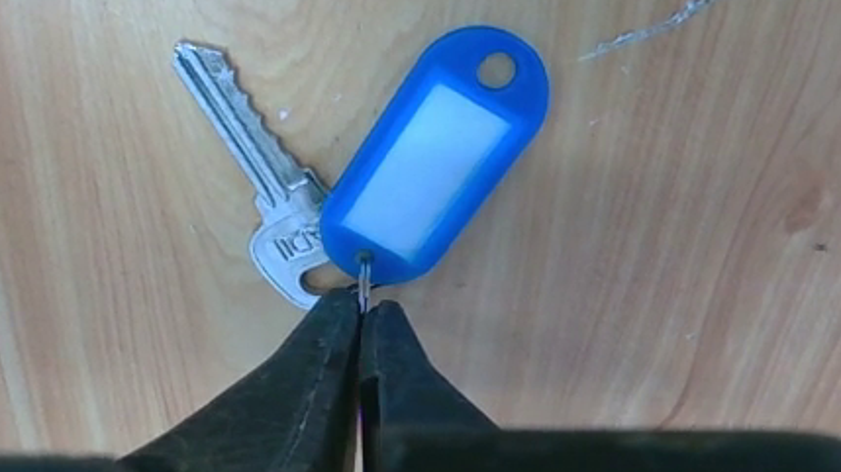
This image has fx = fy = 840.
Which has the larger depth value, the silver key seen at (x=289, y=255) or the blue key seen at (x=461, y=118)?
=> silver key
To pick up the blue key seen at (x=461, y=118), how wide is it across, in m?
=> 0.021
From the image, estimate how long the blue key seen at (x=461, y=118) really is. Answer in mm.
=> 48
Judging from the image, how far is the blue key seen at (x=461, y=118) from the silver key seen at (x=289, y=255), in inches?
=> 1.6
